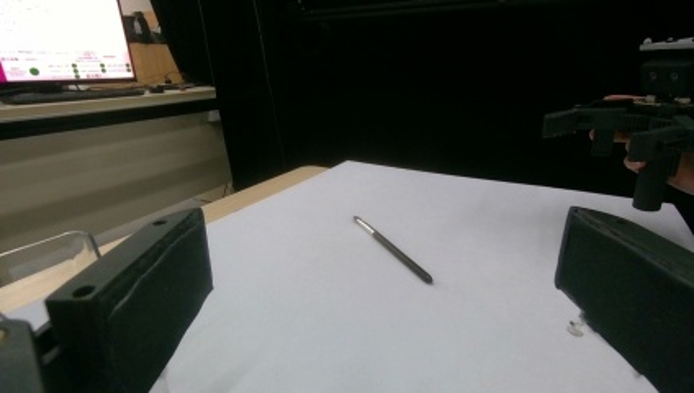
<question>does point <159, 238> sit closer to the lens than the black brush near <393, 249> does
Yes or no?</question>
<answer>yes</answer>
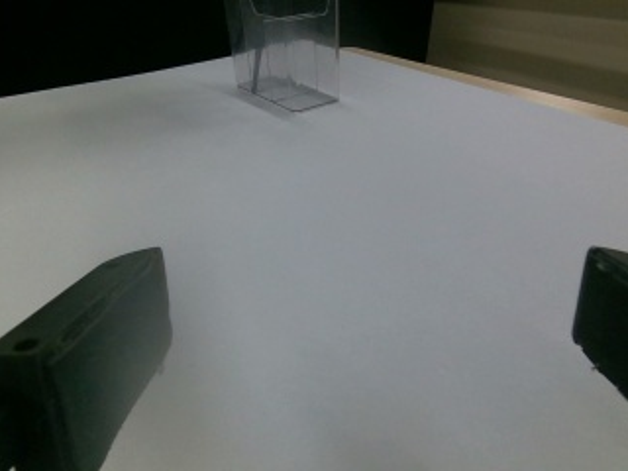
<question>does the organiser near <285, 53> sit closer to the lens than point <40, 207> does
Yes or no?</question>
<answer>no</answer>
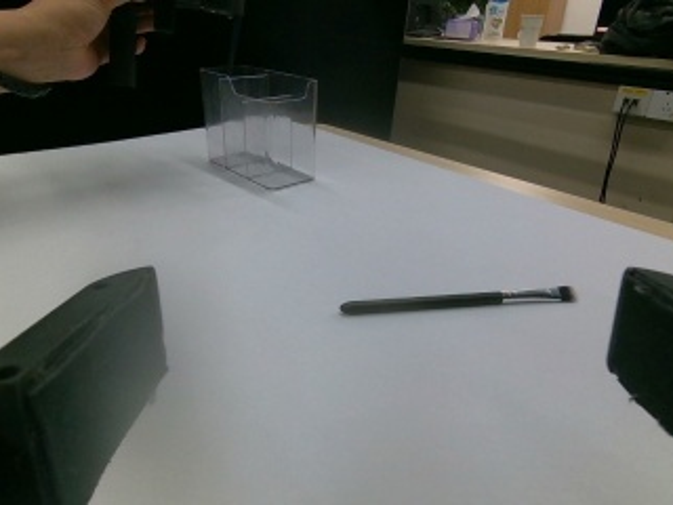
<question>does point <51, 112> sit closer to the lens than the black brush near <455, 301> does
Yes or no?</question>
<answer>no</answer>
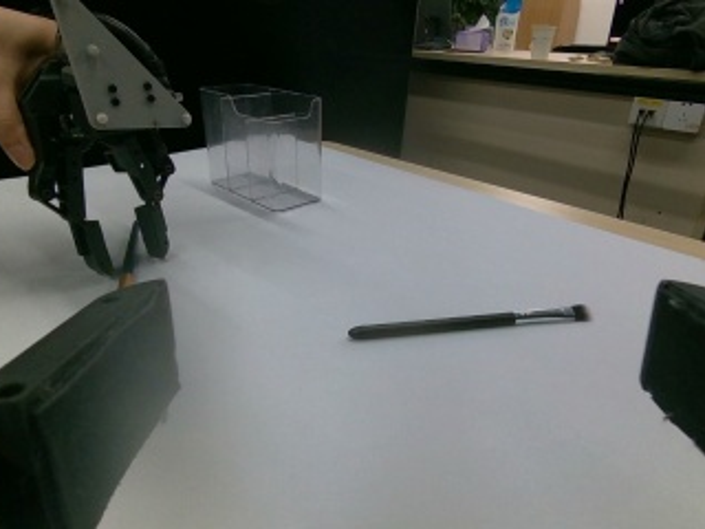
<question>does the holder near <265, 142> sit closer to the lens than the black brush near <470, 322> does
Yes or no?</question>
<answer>no</answer>
